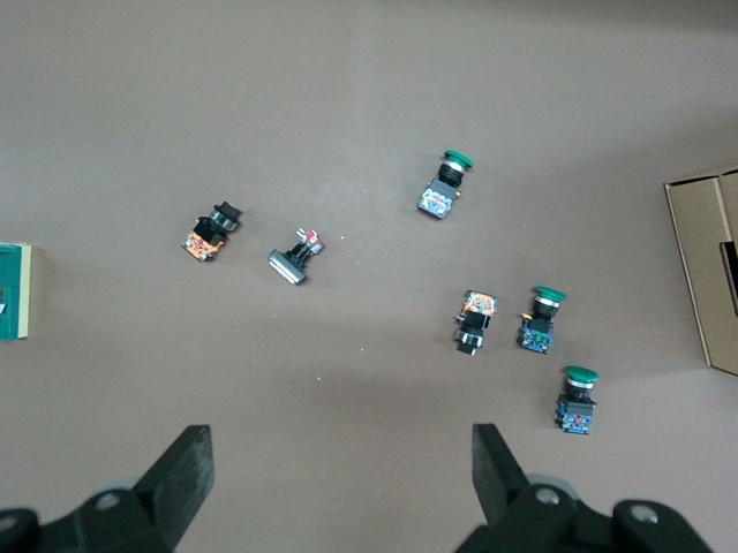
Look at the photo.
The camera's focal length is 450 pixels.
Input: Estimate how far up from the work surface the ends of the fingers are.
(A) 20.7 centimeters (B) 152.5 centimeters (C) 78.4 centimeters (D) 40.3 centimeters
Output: (D) 40.3 centimeters
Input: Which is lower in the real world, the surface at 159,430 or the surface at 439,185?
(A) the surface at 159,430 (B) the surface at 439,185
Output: (A) the surface at 159,430
